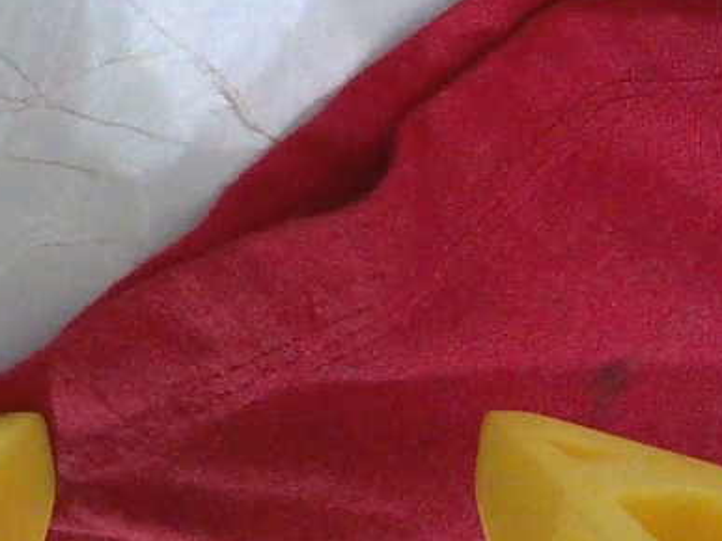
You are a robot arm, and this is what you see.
To line up with the t-shirt located at (512, 247), the gripper must shift right.
The estimated depth of the t-shirt located at (512, 247) from the camera is 10.5 centimetres.
